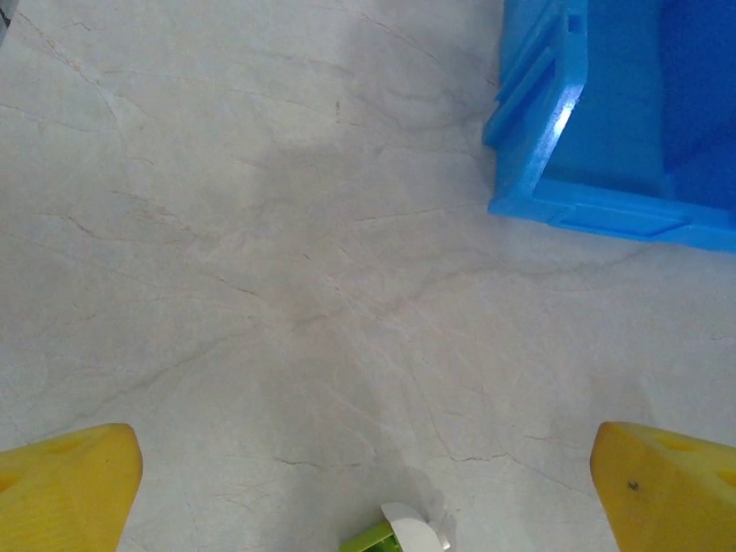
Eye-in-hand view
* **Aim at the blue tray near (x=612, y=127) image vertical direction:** up
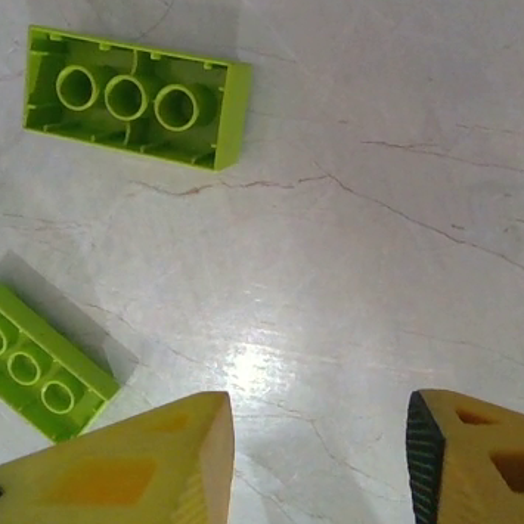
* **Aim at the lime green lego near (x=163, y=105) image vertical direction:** up
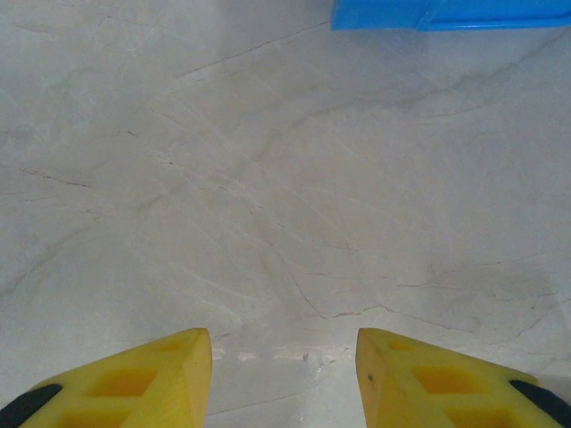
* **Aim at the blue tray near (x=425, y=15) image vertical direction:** up
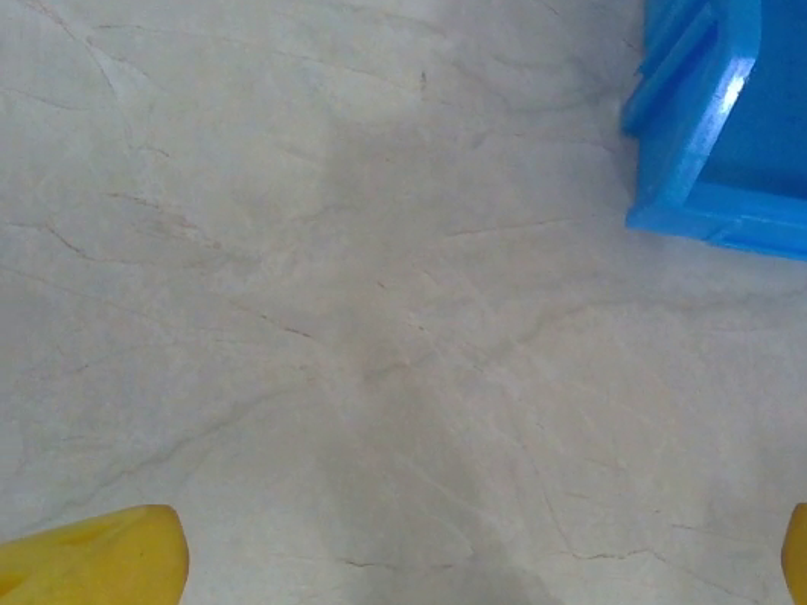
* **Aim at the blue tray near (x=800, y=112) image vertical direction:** up
